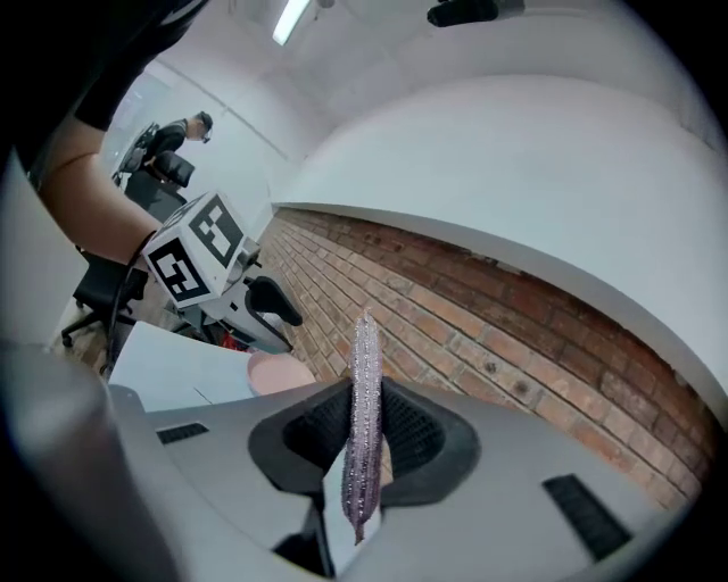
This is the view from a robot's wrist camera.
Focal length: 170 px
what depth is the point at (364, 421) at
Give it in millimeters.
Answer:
Its depth is about 88 mm.
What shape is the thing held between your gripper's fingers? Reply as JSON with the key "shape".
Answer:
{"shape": "long and thin with tapered ends"}
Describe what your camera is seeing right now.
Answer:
A gripper with black fingers holds a long, thin, purplish textured object, with a brick wall, another hand-held gripper carrying a marker cube, and a person in the background.
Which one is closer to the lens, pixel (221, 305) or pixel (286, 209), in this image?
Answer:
Pixel (221, 305) is closer.
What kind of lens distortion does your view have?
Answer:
Strong fisheye, with dark corners
